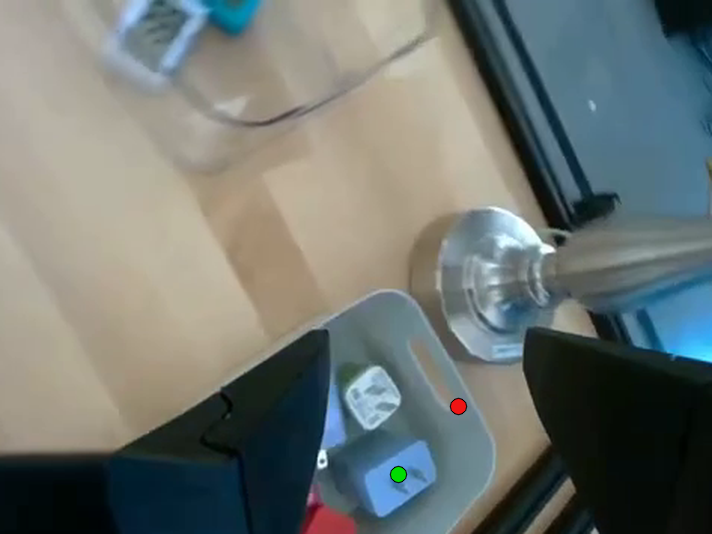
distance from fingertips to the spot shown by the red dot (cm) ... 20.8
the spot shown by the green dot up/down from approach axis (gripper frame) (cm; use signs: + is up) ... -15.8
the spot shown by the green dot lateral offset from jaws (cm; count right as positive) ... -0.5
